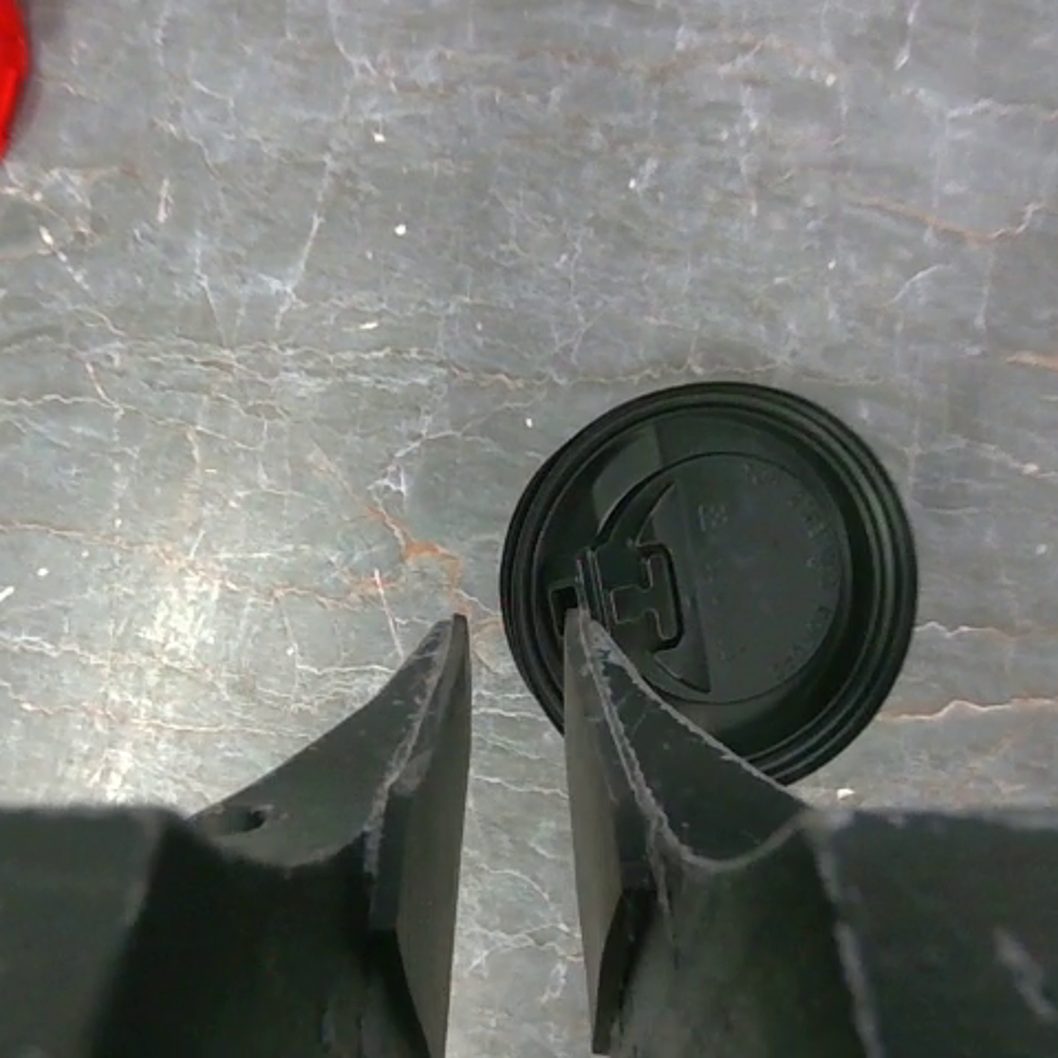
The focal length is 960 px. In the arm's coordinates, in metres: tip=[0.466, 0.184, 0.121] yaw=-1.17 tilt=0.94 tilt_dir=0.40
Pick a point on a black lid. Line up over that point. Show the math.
Black lid: at (708, 523)
Where the gripper would land: (518, 620)
Gap right in the picture: about 0.043 m
Gap up in the picture: about 0.022 m
Picture right, in the arm's axes = (cos(yaw), sin(yaw)) = (cos(-1.17), sin(-1.17)) = (0.390, -0.921)
Picture up, in the arm's axes = (-sin(yaw), cos(yaw)) = (0.921, 0.390)
Move = gap right * picture right + gap up * picture up = 0.043 * (0.390, -0.921) + 0.022 * (0.921, 0.390) = (0.037, -0.031) m
Target = tip + move = (0.466, 0.184) + (0.037, -0.031) = (0.503, 0.153) m
Length of the move = sqrt(0.037^2 + (-0.031)^2) = 0.048 m
Lined up to begin with (within 0.02 m)? 0.048 >= 0.02, so no
